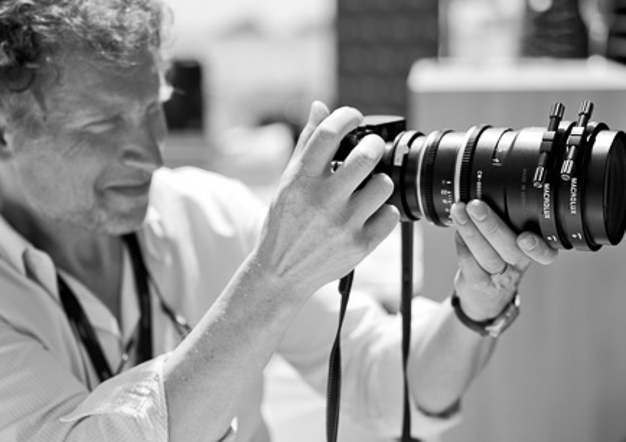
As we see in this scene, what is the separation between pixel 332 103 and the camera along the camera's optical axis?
7050mm

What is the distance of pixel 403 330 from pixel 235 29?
6878mm

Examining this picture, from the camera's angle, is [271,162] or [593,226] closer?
[593,226]

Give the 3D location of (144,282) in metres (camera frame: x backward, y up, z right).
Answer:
(-1.28, -0.07, -0.19)

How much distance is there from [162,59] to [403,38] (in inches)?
198

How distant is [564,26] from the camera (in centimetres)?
405

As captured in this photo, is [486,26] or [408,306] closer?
[408,306]

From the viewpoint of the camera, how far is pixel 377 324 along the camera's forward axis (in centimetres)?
137

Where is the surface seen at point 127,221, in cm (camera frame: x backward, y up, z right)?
(-120, 0, -20)

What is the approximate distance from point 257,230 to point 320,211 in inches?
18.1

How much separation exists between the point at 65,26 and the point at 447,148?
1.39 ft

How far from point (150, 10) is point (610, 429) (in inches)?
58.1

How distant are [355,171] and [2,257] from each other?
0.48m

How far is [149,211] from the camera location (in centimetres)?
136

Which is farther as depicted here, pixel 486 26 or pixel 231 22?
pixel 231 22

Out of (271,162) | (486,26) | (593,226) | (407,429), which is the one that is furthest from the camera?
(271,162)

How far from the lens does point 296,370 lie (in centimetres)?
145

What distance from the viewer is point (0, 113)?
1204 mm

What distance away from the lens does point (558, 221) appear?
0.95 metres

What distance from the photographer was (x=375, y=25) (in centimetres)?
629

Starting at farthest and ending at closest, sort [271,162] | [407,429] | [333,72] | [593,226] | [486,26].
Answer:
[333,72] > [271,162] > [486,26] > [407,429] > [593,226]

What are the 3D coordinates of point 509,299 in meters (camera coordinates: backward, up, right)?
(-1.15, -0.08, 0.21)

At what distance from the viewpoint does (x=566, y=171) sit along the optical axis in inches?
36.7
